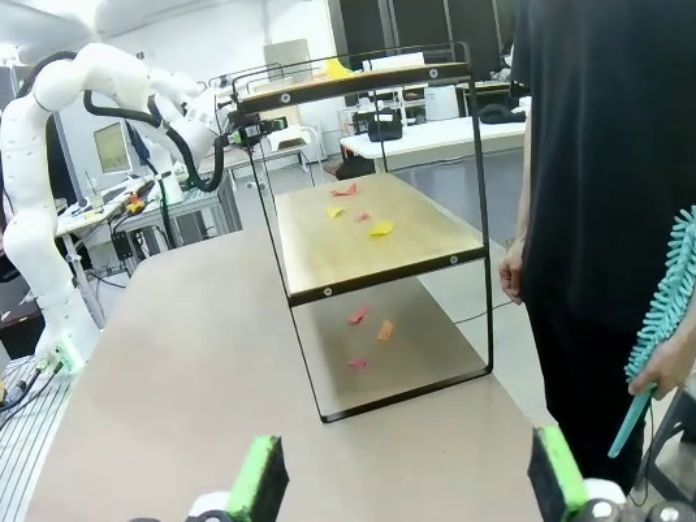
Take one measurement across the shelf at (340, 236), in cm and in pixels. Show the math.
Physical size ~ 20.9 cm
Edges: (282, 251), (446, 210)
Size in the image = sqrt((446 - 282)**2 + (251 - 210)**2) = 169 px
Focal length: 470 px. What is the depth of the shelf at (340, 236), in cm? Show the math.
Depth = focal length * physical size / size in the image = 470 * 20.9 / 169 = 58.1 cm
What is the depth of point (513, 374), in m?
1.822
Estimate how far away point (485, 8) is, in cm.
533.9
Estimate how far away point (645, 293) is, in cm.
60.0
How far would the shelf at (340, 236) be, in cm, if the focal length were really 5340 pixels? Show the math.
Depth = focal length * physical size / size in the image = 5340 * 20.9 / 169 = 660.4 cm
